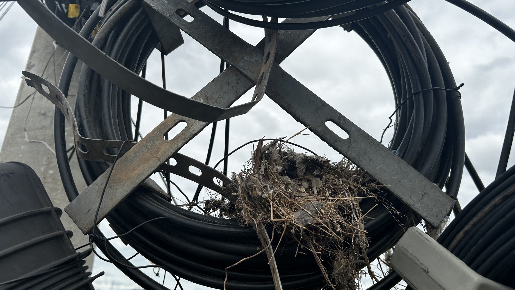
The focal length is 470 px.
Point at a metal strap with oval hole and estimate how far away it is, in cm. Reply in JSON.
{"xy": [163, 147], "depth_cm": 69.7}
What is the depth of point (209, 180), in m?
0.84
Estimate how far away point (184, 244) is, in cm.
72.8
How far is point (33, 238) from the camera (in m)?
0.61
